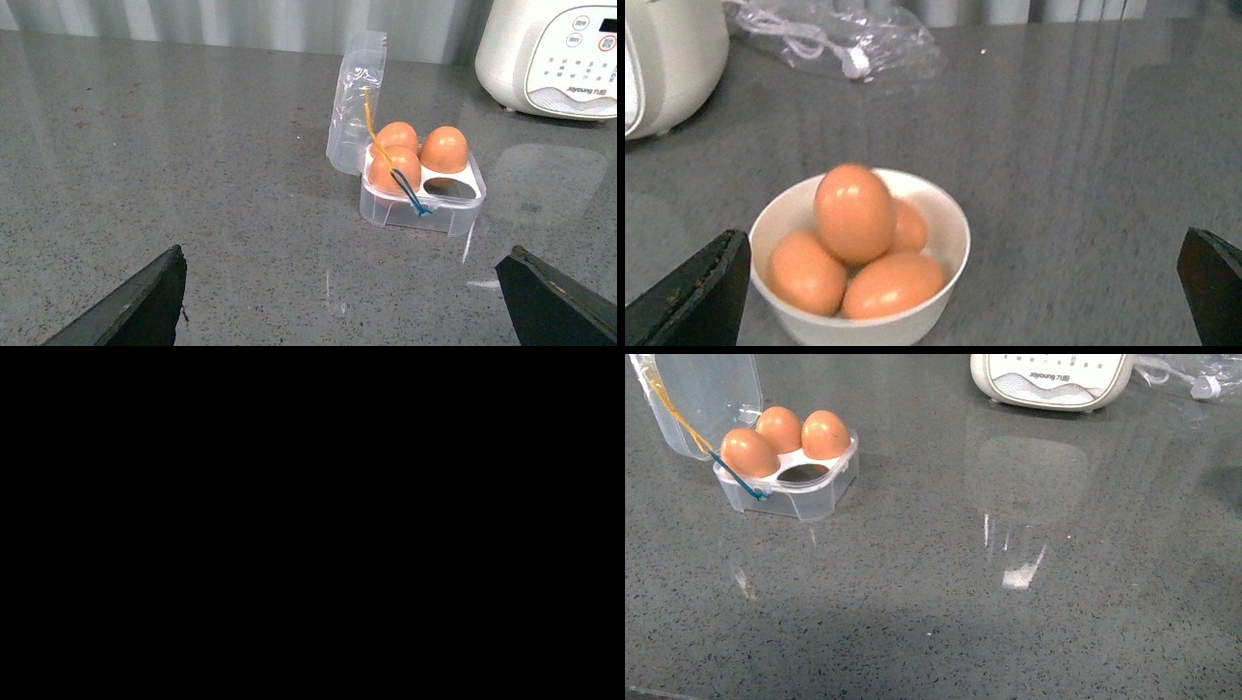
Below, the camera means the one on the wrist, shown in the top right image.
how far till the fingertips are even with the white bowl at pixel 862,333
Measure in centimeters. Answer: ~9 centimeters.
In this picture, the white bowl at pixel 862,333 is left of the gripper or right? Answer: Left.
